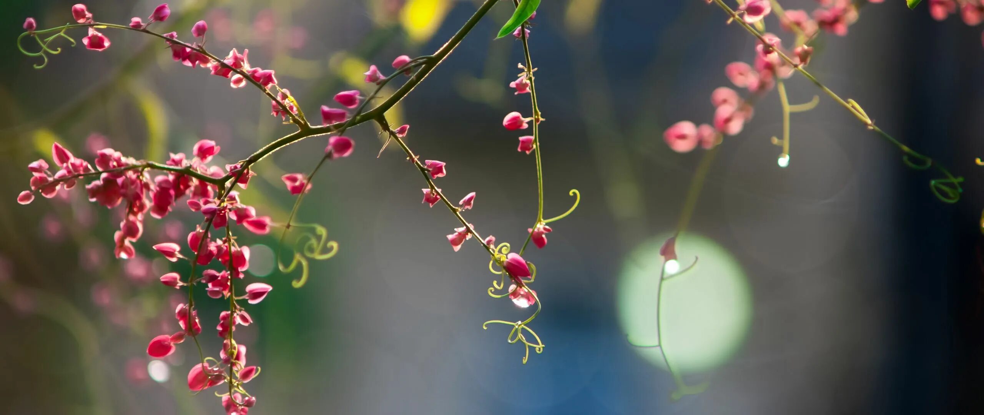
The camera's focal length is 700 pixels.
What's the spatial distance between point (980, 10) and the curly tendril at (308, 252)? Close to 23.4 centimetres.
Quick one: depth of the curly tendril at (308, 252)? 23.9 centimetres.
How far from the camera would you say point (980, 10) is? Maybe 22.7 centimetres.
